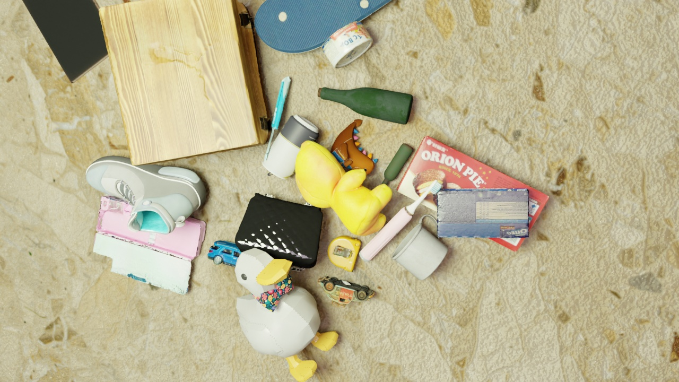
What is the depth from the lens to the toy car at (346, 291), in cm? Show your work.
Edges: (318, 280), (374, 295)
Real span across the view ≈ 11.2 cm
Apparent span = √((374 - 318)² + (295 - 280)²) = 58 px
Focal length ≈ 490 px
Depth = focal length · real span / apparent span = 490 · 11.2 / 58 = 94.6 cm
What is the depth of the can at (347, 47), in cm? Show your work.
Edges: (327, 58), (367, 30)
Real span across the view ≈ 8.7 cm
Apparent span = √((367 - 327)² + (58 - 30)²) = 49 px
Depth = focal length · real span / apparent span = 490 · 8.7 / 49 = 87.0 cm
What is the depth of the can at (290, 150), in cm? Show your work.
Edges: (307, 119), (270, 173)
Real span across the view ≈ 12.5 cm
Apparent span = √((307 - 270)² + (173 - 119)²) = 65 px
Depth = focal length · real span / apparent span = 490 · 12.5 / 65 = 94.2 cm
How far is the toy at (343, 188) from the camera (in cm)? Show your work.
Edges: (296, 160), (386, 221)
Real span across the view ≈ 19.7 cm
Apparent span = √((386 - 296)² + (221 - 160)²) = 109 px
Depth = focal length · real span / apparent span = 490 · 19.7 / 109 = 88.6 cm
